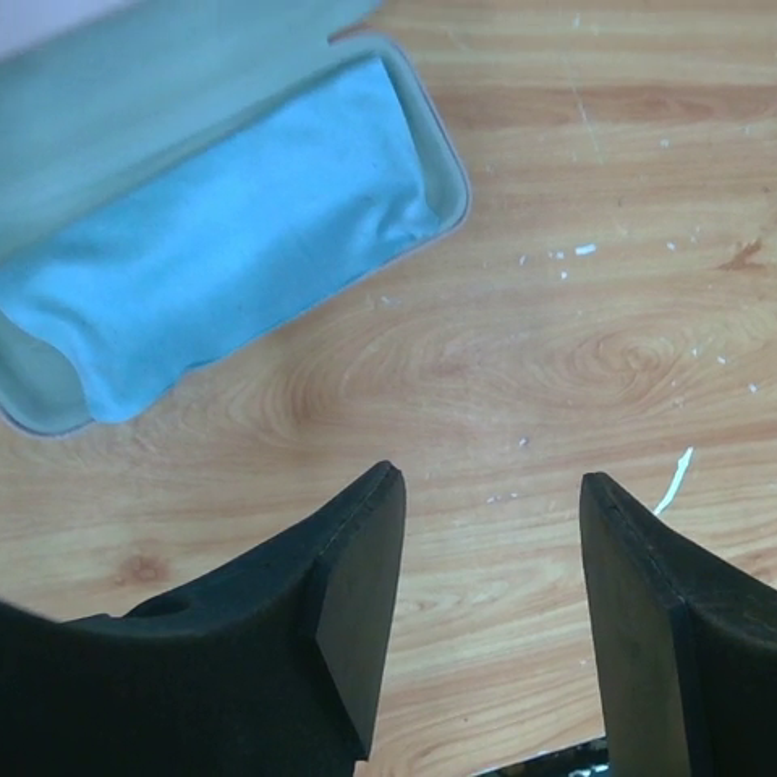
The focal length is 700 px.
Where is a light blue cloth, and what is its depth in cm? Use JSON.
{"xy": [177, 274], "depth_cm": 21.9}
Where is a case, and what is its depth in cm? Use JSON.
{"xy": [38, 112], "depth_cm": 20.7}
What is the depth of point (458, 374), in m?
0.264
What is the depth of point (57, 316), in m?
0.205
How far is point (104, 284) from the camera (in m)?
0.211
